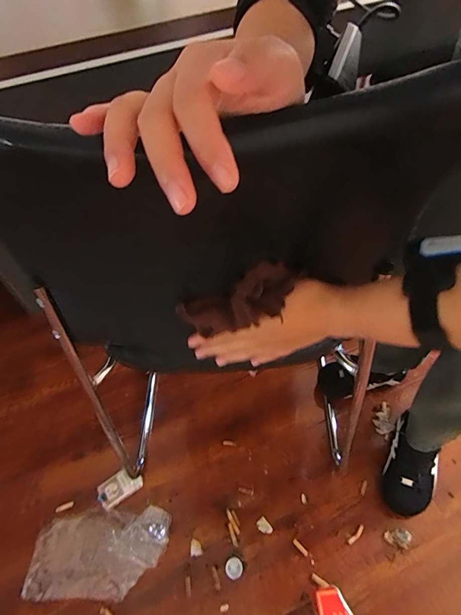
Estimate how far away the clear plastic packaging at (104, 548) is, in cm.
75.5
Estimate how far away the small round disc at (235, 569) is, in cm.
74.4
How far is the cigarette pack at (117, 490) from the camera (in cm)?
85.3
